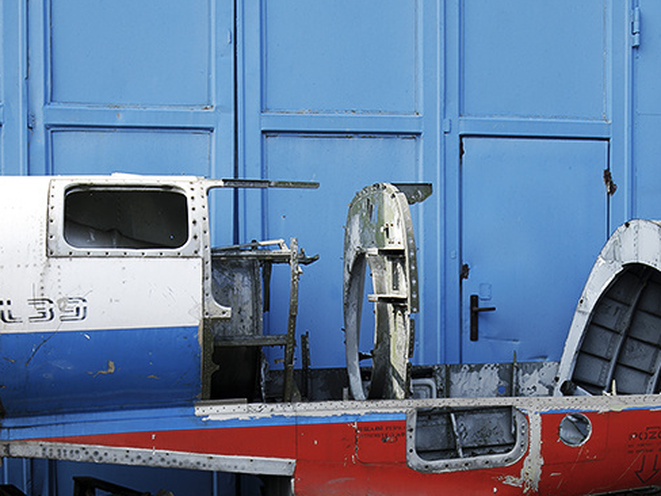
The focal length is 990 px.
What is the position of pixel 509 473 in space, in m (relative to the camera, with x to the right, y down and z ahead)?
(0.83, 1.05, 4.46)

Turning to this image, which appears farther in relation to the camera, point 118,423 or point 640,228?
point 640,228

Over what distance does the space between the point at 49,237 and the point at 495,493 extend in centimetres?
226

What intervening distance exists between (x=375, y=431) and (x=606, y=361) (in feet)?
6.54

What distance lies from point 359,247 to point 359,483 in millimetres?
1422

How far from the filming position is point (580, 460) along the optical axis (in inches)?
178

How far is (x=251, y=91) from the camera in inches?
262

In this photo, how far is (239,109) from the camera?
21.8ft

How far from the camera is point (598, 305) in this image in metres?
5.74

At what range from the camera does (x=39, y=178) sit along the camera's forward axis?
14.4 feet

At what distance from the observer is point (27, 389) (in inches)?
168

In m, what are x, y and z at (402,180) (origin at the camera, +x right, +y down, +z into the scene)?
(0.50, -0.45, 6.78)

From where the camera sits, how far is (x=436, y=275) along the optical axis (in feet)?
21.9

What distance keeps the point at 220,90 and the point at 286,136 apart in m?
0.51

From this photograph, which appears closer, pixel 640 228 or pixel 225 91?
pixel 640 228

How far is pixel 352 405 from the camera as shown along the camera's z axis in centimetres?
439

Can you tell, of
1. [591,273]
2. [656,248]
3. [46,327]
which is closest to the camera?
[46,327]

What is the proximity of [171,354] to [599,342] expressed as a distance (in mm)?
2760

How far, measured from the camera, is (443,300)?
21.9 feet

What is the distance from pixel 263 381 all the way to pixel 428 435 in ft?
3.08

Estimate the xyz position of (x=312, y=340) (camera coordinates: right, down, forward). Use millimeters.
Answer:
(-111, 612, 6468)

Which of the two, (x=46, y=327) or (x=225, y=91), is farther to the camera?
(x=225, y=91)

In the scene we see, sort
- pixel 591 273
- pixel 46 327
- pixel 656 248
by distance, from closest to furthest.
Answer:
pixel 46 327, pixel 656 248, pixel 591 273
